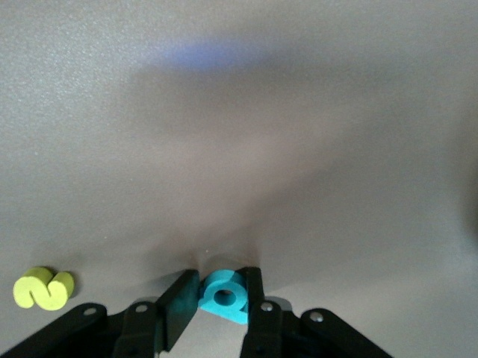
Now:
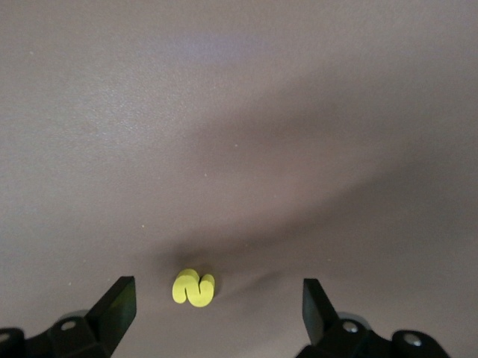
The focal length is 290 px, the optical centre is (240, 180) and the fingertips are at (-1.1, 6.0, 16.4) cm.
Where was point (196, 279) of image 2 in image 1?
[44, 280]
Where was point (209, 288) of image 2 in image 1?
[61, 289]
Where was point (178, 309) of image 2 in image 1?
[25, 314]
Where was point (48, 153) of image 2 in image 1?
out of view
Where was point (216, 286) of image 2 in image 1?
[75, 284]
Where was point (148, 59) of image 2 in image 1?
out of view
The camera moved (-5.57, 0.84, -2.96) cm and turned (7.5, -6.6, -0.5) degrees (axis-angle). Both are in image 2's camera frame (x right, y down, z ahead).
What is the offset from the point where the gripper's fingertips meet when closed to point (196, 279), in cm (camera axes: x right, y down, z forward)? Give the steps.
Same point in image 1: (44, 280)
Lens distortion: small
With the camera's turn undone = (44, 280) rotated by (-7.5, 6.6, 0.5) degrees = (80, 314)
Parallax in x = 80 − 196 = -116 px
Pixels from centre = 80 − 240 = -160 px
Depth = (focal length × move right − pixels from centre × move ahead) ÷ parallax = (290 × (-5.57) − (-160) × (-2.96)) ÷ (-116) = (-1615.3 − 473.6) ÷ (-116) = -2088.9 ÷ (-116) = 18.0 cm
Right of the camera = (x − centre x) × depth ÷ focal length = (196 − 240) × 18.0 ÷ 290 = -2.7 cm
Down from the camera = (y − centre y) × depth ÷ focal length = (279 − 180) × 18.0 ÷ 290 = 6.1 cm
Offset = (right, down, depth) − fingertips = (-2.7, 6.1, 18.0) − (-1.1, 6.0, 16.4) = (-1.6, 0.1, 1.6) cm
Between the fingers? no
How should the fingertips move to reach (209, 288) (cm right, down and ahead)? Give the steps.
Same point in image 1: (61, 289)
Lens distortion: small
With the camera's turn undone = (61, 289) rotated by (-7.5, 6.6, 0.5) degrees = (95, 325)
Parallax in x = 95 − 209 = -114 px
Pixels from centre = 95 − 240 = -145 px
Depth = (focal length × move right − pixels from centre × move ahead) ÷ parallax = (290 × (-5.57) − (-145) × (-2.96)) ÷ (-114) = (-1615.3 − 429.2) ÷ (-114) = -2044.5 ÷ (-114) = 17.9 cm
Right of the camera = (x − centre x) × depth ÷ focal length = (209 − 240) × 17.9 ÷ 290 = -1.9 cm
Down from the camera = (y − centre y) × depth ÷ focal length = (288 − 180) × 17.9 ÷ 290 = 6.7 cm
Offset = (right, down, depth) − fingertips = (-1.9, 6.7, 17.9) − (-1.1, 6.0, 16.4) = (-0.8, 0.7, 1.5) cm
Between the fingers? no
